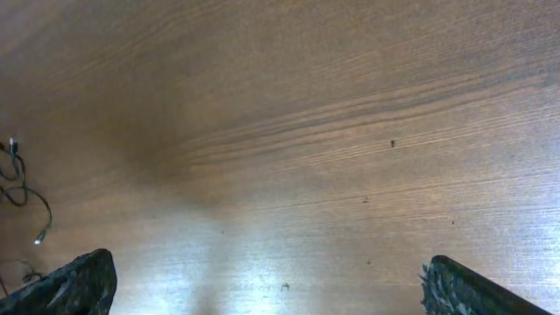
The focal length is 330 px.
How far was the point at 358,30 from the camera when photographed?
1.026ft

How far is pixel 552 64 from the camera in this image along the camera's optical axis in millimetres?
263

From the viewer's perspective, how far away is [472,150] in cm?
30.2

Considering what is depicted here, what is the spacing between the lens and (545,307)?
12.42 inches

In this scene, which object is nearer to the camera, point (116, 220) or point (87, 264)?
point (87, 264)

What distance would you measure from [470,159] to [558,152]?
0.209 ft

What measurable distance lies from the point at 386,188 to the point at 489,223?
0.319ft

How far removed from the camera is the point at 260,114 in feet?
1.241

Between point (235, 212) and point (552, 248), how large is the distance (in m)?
0.330

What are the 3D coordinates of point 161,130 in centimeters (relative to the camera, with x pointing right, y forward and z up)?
(-16.1, 44.6, 3.6)

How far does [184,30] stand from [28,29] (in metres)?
0.307

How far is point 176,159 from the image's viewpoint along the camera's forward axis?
1.471 feet

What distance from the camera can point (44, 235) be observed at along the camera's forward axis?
0.641m

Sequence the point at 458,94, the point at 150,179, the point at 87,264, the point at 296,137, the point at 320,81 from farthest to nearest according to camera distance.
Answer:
the point at 150,179, the point at 296,137, the point at 320,81, the point at 458,94, the point at 87,264

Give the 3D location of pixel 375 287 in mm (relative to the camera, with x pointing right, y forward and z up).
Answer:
(109, 381, -148)

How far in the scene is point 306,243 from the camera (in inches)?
15.81

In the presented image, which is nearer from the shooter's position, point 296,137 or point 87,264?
point 87,264

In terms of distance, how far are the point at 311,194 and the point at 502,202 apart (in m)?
0.183

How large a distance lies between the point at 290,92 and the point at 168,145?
193 millimetres

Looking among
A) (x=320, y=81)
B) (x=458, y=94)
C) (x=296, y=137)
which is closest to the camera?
(x=458, y=94)

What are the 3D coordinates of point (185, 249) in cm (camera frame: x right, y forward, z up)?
(-14.0, 48.9, -13.5)

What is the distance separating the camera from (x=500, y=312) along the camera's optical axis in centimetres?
6.7

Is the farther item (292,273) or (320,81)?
(292,273)
